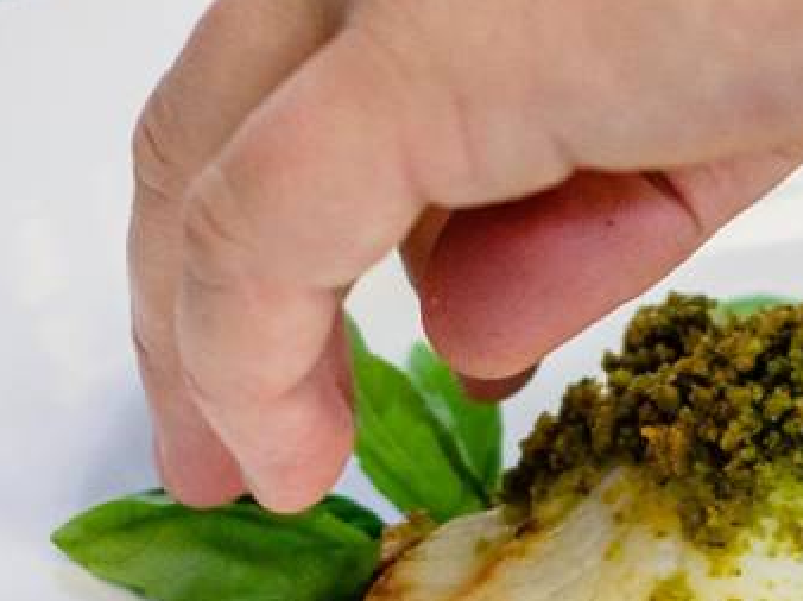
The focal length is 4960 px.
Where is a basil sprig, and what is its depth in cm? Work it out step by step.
Location: (317, 540)
Edge pixels: (117, 585), (495, 424)
Apparent size = √((495 - 117)² + (585 - 424)²) = 411 px
Physical size ≈ 5.0 cm
Depth = focal length × physical size / apparent size = 4960 × 5.0 / 411 = 60.3 cm
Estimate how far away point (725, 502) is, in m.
0.604
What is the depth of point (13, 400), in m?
0.626
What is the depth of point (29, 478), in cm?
61.3
